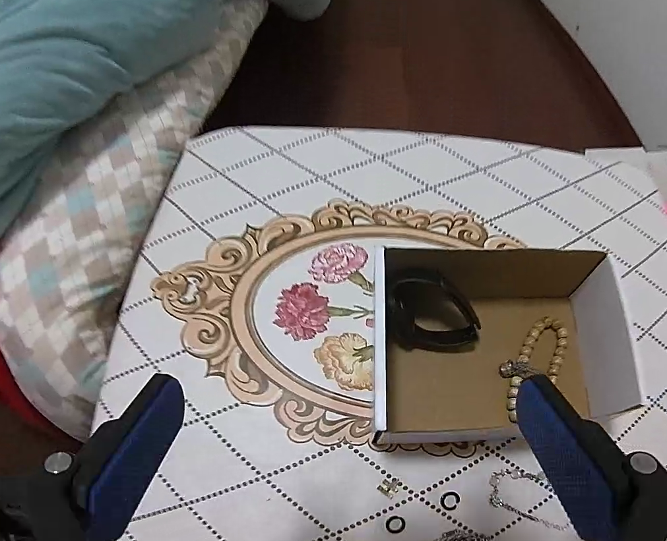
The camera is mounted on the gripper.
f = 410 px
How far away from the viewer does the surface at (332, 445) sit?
From the lens, the surface at (332, 445) is about 10.4 in away.
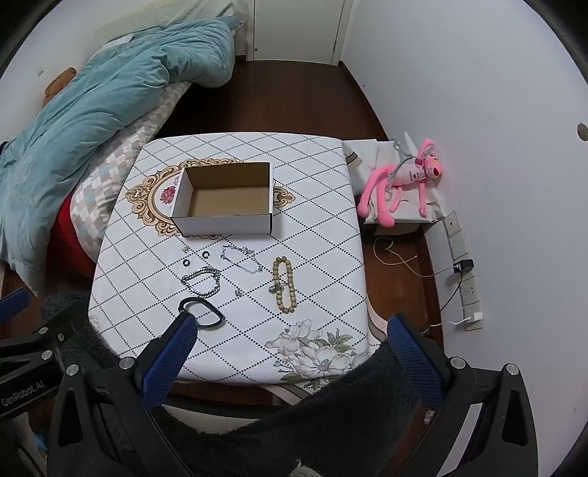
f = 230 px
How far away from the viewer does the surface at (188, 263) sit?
From the lens, the surface at (188, 263) is about 15.2 in away.
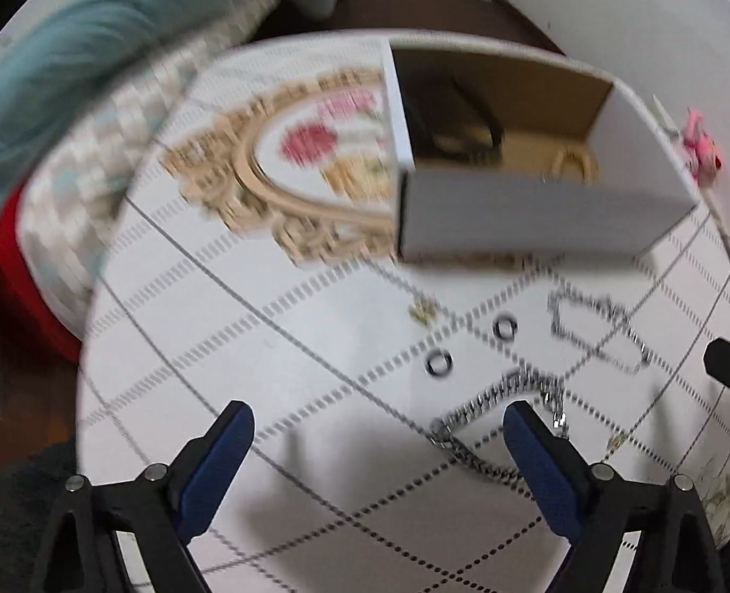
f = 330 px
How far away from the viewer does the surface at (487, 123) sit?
From the lens, the surface at (487, 123) is about 7.2 in away.
